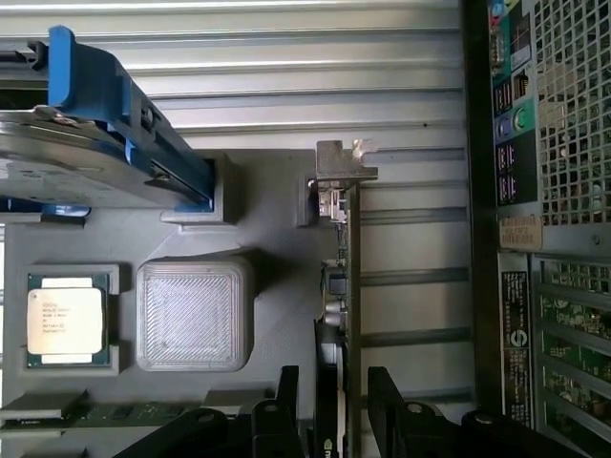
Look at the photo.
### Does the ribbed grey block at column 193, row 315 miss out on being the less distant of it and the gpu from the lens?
no

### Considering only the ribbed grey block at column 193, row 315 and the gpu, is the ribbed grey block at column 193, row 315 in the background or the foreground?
the foreground

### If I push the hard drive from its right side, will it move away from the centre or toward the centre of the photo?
away from the centre

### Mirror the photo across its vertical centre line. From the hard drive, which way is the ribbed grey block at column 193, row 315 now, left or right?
left

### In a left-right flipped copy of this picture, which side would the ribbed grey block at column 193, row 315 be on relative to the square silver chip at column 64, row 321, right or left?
left

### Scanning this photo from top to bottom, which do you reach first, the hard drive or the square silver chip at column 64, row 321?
the hard drive

